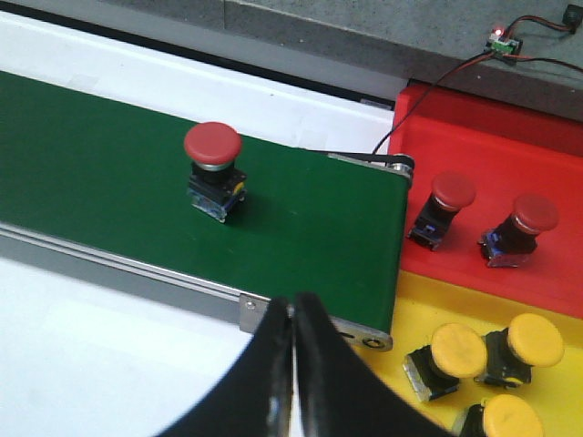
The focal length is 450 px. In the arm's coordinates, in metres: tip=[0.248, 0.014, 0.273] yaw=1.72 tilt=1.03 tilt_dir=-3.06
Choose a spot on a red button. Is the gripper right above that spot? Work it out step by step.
Red button: at (211, 143)
Spot straight below the gripper: below the picture
Offset right in the picture ~ -0.044 m
Offset up in the picture ~ 0.172 m
Picture right, in the arm's axes = (cos(yaw), sin(yaw)) = (cos(1.72), sin(1.72)) = (-0.149, 0.989)
Picture up, in the arm's axes = (-sin(yaw), cos(yaw)) = (-0.989, -0.149)
Move = offset right * picture right + offset up * picture up = -0.044 * (-0.149, 0.989) + 0.172 * (-0.989, -0.149) = (-0.164, -0.069) m
Goal = tip + move = (0.248, 0.014) + (-0.164, -0.069) = (0.084, -0.055) m
Length of the move = sqrt((-0.164)**2 + (-0.069)**2) = 0.178 m
Lined up (within 0.02 m)? 0.178 >= 0.02, so no
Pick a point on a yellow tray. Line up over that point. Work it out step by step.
Yellow tray: at (430, 304)
Spot straight below the gripper: below the picture
Offset right in the picture ~ 0.147 m
Offset up in the picture ~ 0.132 m
Picture right, in the arm's axes = (cos(yaw), sin(yaw)) = (cos(1.72), sin(1.72)) = (-0.149, 0.989)
Picture up, in the arm's axes = (-sin(yaw), cos(yaw)) = (-0.989, -0.149)
Move = offset right * picture right + offset up * picture up = 0.147 * (-0.149, 0.989) + 0.132 * (-0.989, -0.149) = (-0.152, 0.126) m
Goal = tip + move = (0.248, 0.014) + (-0.152, 0.126) = (0.096, 0.140) m
Length of the move = sqrt((-0.152)**2 + 0.126**2) = 0.197 m
Lined up before the move (within 0.02 m)? 0.197 >= 0.02, so no
